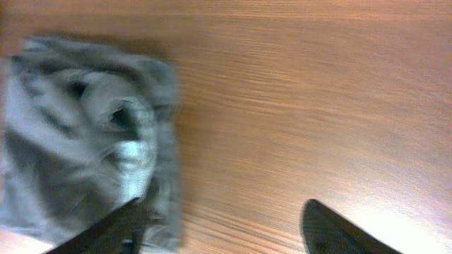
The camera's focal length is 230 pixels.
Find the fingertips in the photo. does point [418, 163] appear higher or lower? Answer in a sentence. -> In the photo, point [418, 163] appears higher than the fingertips.
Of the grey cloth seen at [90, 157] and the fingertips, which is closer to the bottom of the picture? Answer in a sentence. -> The fingertips are closer to the bottom edge than the grey cloth seen at [90, 157].
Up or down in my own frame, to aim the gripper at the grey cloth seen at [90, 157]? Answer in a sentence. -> To aim directly at the grey cloth seen at [90, 157], the end effector must shift, in its own frame, down.
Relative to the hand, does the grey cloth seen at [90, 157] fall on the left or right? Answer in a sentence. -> The lateral correction needed for the grey cloth seen at [90, 157] is to the left.
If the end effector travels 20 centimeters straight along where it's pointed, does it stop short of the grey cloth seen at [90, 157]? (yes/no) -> no
